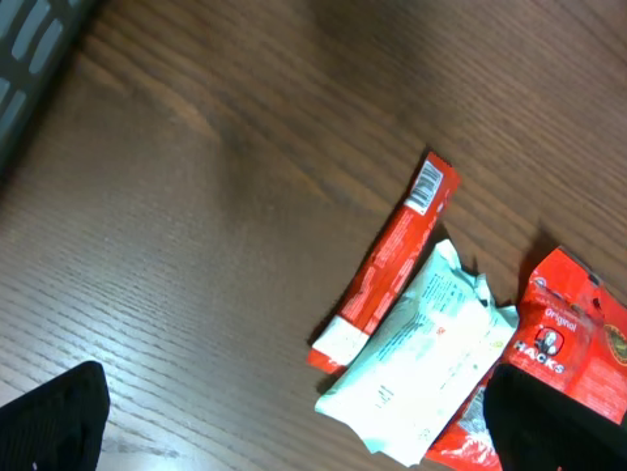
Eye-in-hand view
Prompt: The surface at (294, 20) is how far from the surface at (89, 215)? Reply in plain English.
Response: The real-world distance between the surface at (89, 215) and the surface at (294, 20) is approximately 17.0 cm.

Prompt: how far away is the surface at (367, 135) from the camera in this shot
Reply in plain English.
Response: The surface at (367, 135) lies at roughly 27.5 cm from the camera.

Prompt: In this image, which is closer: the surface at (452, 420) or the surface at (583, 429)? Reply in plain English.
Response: Of the surface at (452, 420) and the surface at (583, 429), nearest the camera position is the surface at (583, 429).

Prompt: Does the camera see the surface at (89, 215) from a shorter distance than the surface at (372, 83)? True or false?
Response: True.

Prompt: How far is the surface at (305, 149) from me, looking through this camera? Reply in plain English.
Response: Seen from the camera, the surface at (305, 149) lies at a depth of 26.6 cm.

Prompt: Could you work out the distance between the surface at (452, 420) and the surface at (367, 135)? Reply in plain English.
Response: The segment joining the surface at (452, 420) and the surface at (367, 135) has a length of 19.4 cm.

